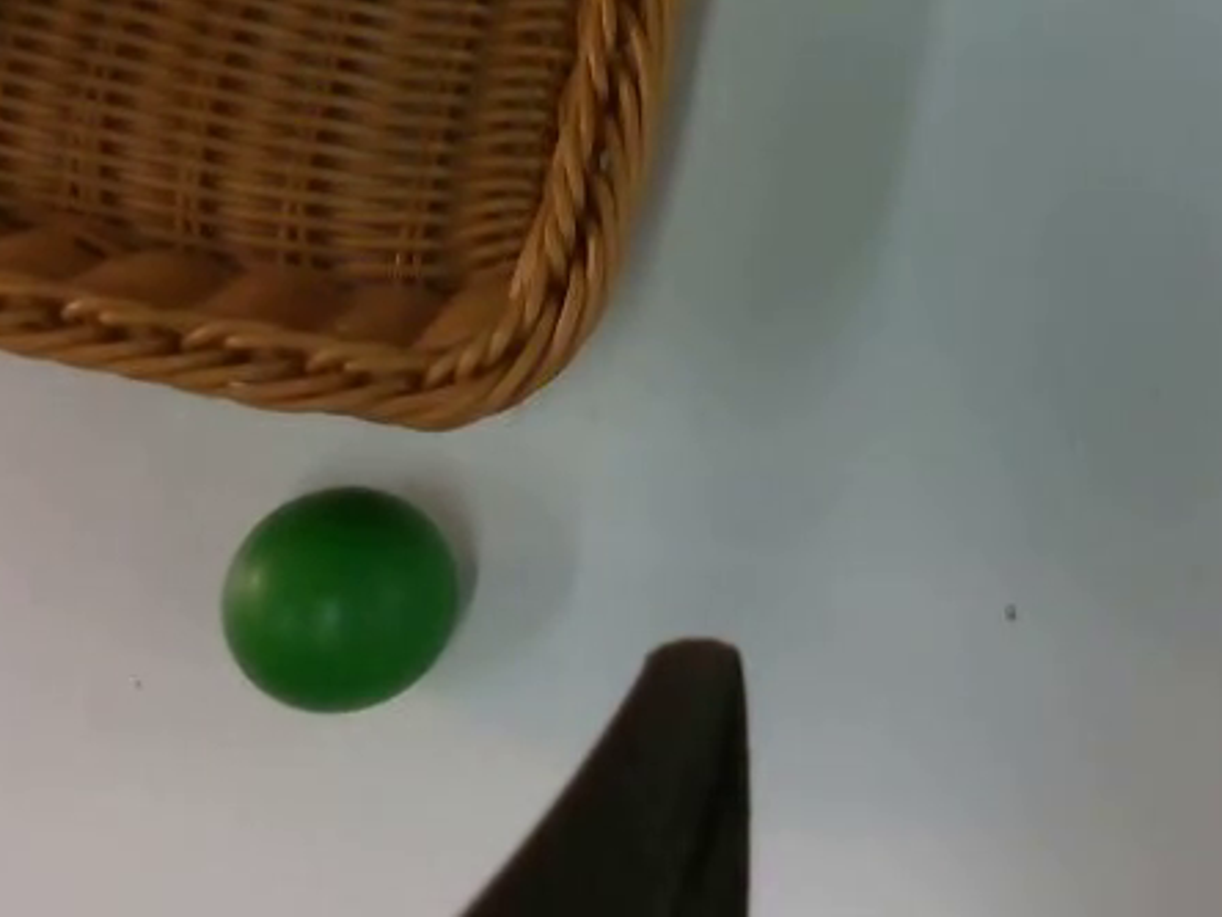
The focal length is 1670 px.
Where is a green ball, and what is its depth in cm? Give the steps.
Pixel: (342, 587)
Opposite edges: (224, 600), (458, 600)
Size in pixels = 458 − 224 = 234 px
Physical size ≈ 4.4 cm
Distance from the camera = focal length × physical size ÷ size in pixels = 1670 × 4.4 ÷ 234 = 31.4 cm
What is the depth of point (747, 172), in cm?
37.2
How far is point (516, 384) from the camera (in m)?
0.299
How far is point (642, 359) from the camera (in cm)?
36.3
